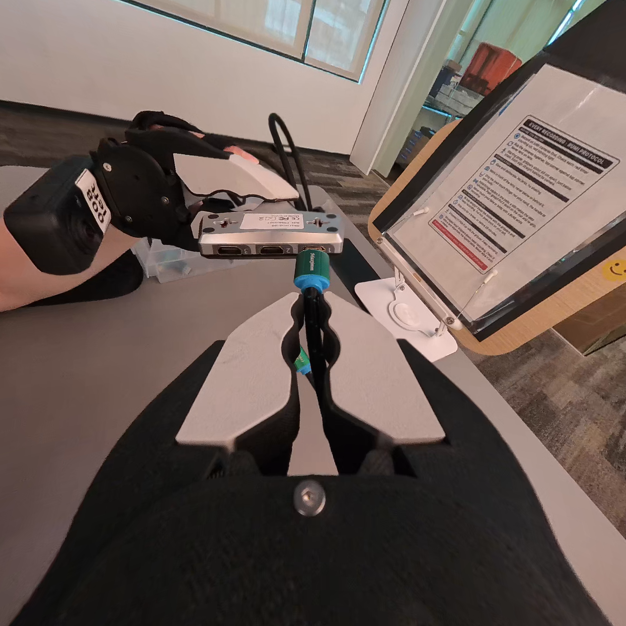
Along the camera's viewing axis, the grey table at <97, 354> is 35.6 centimetres out.
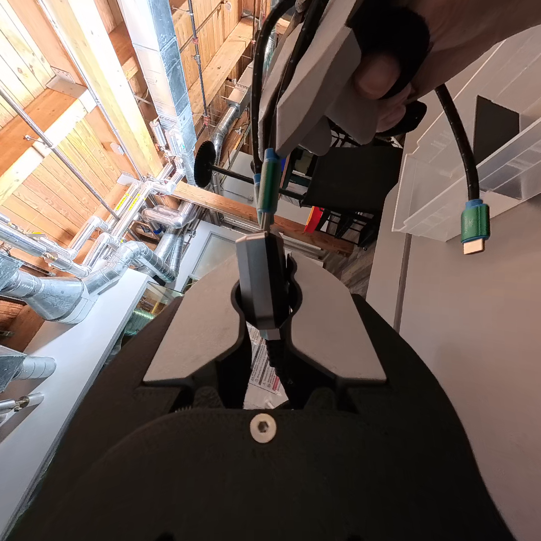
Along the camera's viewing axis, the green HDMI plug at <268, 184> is 12.1 centimetres out.
